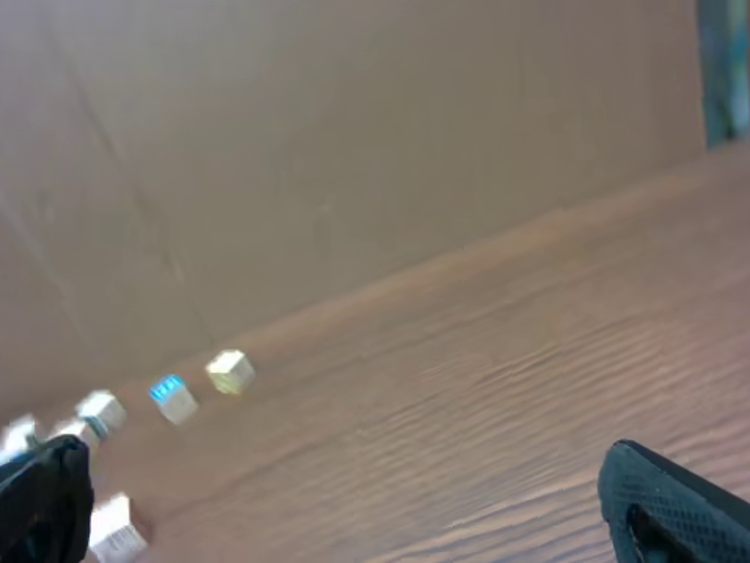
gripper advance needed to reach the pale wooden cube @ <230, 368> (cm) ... 35.3
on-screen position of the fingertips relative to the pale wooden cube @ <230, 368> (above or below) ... below
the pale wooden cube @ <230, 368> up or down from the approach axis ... down
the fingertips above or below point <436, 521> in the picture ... above
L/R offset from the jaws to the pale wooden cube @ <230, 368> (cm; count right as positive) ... -12.9
